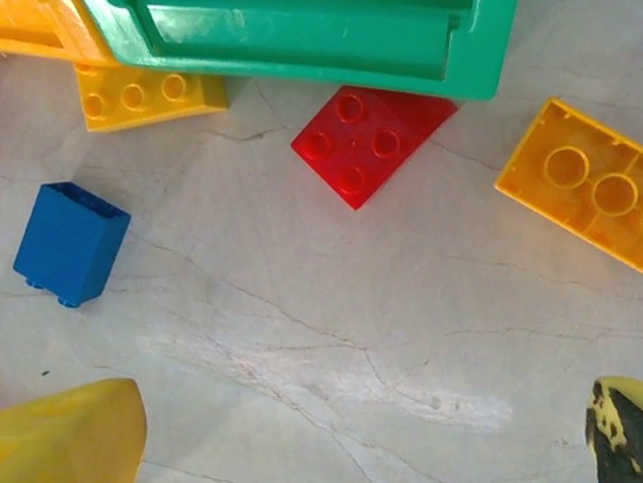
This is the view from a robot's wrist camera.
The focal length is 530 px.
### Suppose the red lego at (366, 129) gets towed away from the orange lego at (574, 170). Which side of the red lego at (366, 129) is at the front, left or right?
Left.

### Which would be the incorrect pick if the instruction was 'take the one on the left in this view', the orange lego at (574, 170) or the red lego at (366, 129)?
The orange lego.

